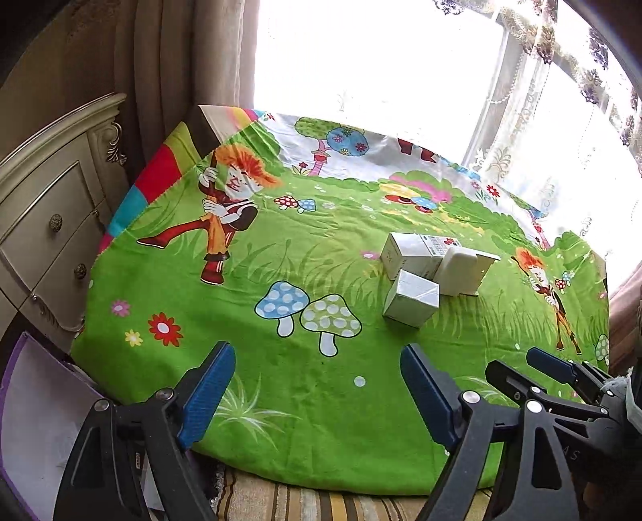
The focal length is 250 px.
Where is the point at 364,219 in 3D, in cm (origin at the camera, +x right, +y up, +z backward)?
(7.0, 8.4, -35.6)

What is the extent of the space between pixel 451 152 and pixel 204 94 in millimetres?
612

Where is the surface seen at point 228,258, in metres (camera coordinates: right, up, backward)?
(-0.101, 0.021, -0.270)

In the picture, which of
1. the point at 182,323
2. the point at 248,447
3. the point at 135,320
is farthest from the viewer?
the point at 182,323

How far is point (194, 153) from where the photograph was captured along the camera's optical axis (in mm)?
292

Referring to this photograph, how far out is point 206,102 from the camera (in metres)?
0.31

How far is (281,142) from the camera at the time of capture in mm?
461

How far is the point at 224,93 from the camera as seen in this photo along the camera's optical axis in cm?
32.4

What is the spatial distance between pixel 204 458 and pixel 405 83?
2.398 feet

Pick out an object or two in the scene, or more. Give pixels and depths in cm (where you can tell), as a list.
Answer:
- green cartoon cloth (281, 385): 18.7 cm
- white plastic housing (465, 271): 24.7 cm
- silver-white cube (411, 298): 21.7 cm
- upright white box (402, 254): 25.2 cm
- striped mat (304, 502)
- purple-rimmed cardboard box (23, 421)

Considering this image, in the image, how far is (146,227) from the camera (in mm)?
240

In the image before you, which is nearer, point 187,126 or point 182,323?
point 182,323

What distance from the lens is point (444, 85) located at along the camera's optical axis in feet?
1.32

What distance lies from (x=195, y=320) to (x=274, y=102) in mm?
551

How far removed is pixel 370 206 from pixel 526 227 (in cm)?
45.4

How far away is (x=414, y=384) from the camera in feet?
0.31

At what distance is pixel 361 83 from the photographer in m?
0.44

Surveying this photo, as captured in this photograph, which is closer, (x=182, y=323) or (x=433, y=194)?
(x=182, y=323)
